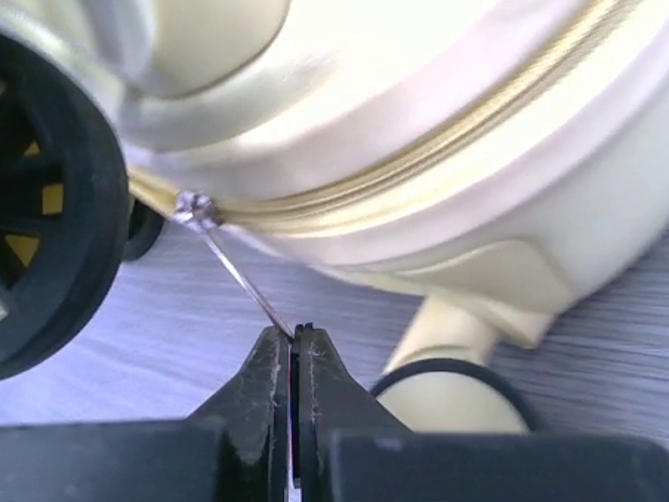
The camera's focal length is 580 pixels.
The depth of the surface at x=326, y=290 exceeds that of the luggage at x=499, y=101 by 0.165 m.
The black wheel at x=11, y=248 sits 0.088 m from the camera.
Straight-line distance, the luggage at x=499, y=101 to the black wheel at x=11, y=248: 0.083 m.
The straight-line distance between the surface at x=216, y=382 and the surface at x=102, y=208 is 0.206 m.
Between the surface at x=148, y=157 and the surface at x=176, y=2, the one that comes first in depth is the surface at x=176, y=2.
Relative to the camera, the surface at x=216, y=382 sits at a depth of 0.279 m.
